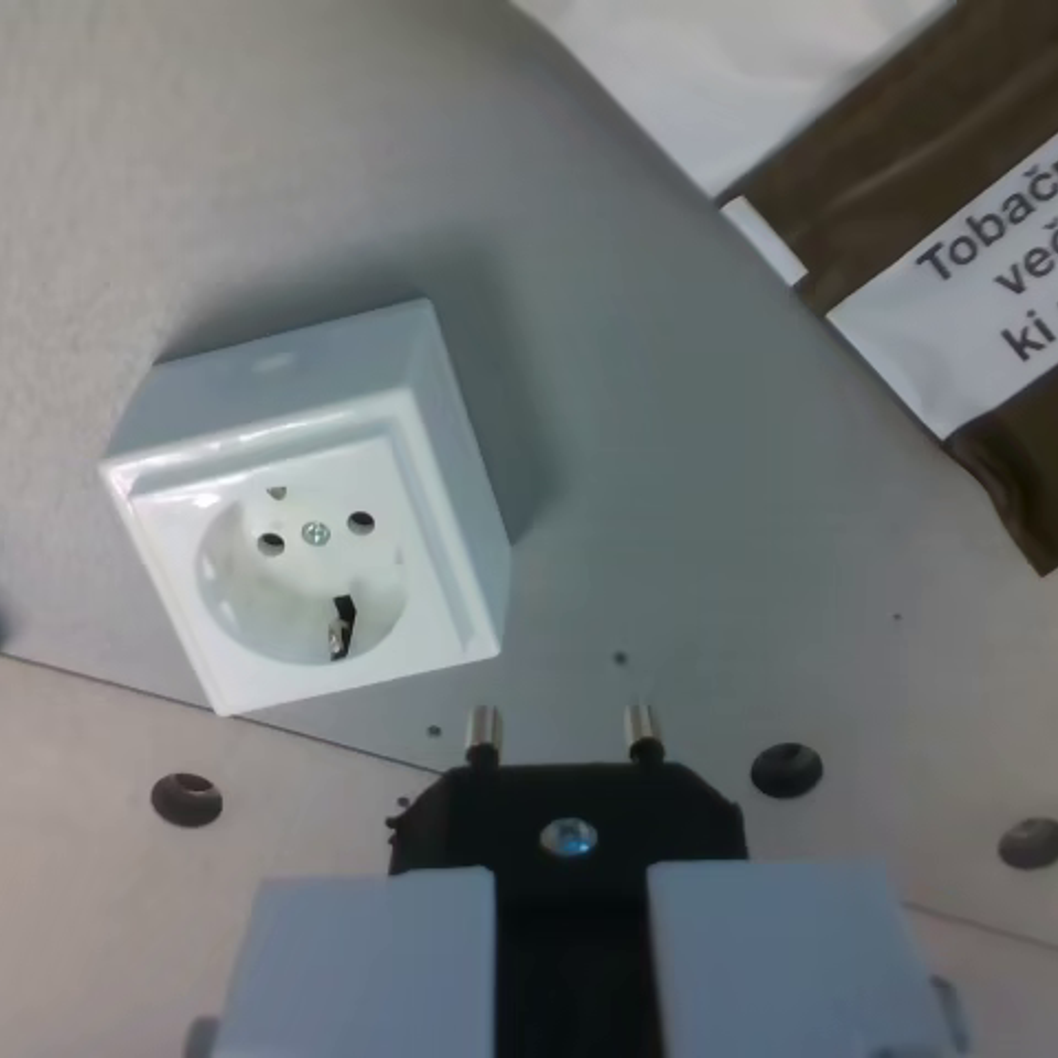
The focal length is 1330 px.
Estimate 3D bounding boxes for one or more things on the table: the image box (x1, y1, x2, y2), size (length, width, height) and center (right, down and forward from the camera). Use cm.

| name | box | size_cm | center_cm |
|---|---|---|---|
| white power socket | [99, 302, 511, 714] | [6.4, 6.1, 5.3] | [-4.2, -0.7, 27.9] |

